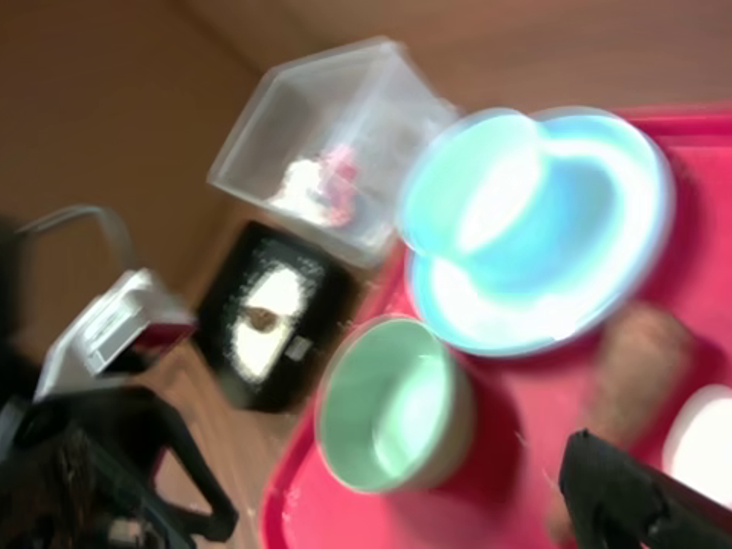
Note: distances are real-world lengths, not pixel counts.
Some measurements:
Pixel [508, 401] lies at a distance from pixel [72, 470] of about 277 mm.
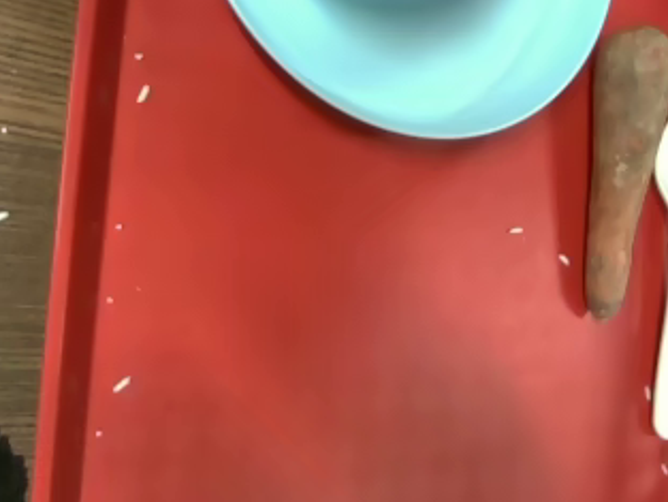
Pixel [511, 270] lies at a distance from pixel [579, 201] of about 48 mm.
